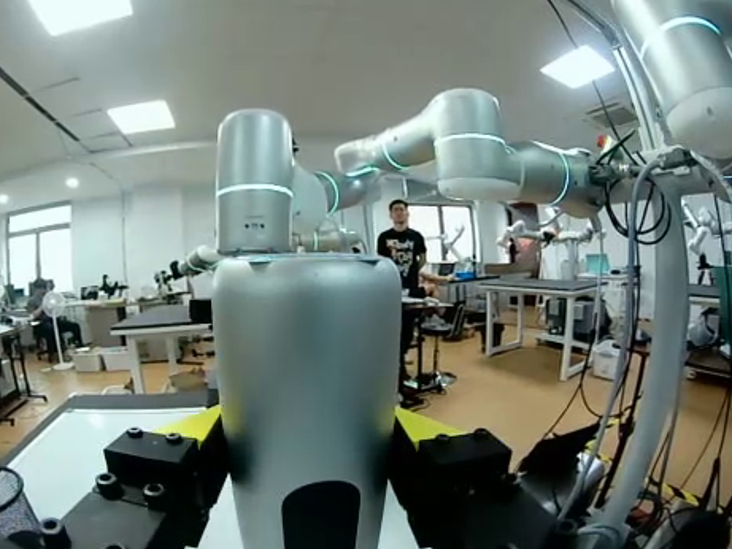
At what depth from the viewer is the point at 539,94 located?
110.71 inches

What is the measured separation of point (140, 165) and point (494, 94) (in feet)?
14.102

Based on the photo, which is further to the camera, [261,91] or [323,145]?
[323,145]

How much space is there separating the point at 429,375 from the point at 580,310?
176.9cm

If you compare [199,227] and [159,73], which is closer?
[159,73]

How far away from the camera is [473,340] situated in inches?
158.85

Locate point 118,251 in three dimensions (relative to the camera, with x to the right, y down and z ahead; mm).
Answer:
(-3821, -413, 4200)

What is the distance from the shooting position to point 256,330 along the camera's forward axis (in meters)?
0.076

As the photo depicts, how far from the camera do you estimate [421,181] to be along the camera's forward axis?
5691mm

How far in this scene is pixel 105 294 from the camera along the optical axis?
3.445 metres

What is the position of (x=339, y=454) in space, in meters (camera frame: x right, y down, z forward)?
(-0.006, 0.047, 0.078)

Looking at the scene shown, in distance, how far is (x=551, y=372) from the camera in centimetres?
261.4

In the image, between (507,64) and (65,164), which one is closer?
(507,64)

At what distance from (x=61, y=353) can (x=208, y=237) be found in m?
2.813

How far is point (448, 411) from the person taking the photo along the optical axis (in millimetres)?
2122

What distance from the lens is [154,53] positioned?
1.634 m

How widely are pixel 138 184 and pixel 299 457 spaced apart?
554.5 centimetres

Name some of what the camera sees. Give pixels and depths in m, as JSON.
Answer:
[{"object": "probe", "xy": [308, 443], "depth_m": 0.076}]
